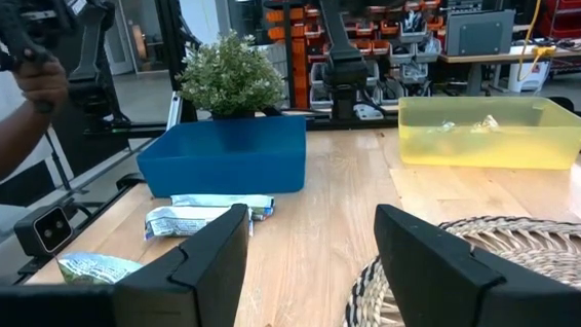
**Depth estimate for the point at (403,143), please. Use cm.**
around 53.4 centimetres

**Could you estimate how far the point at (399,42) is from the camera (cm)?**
around 212.9 centimetres

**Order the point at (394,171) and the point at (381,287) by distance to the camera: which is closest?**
the point at (381,287)

